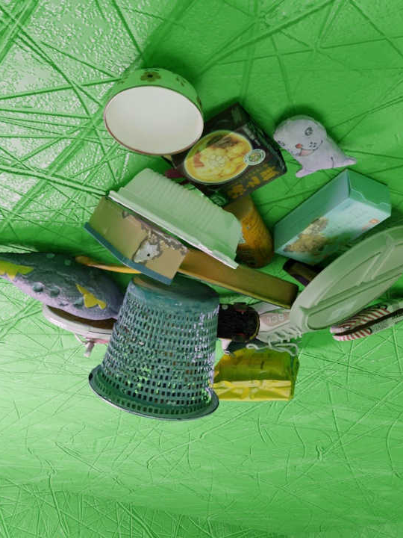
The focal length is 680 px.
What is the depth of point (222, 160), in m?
0.833
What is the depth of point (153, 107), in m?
0.753
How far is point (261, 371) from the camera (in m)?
1.303
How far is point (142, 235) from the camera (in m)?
0.931
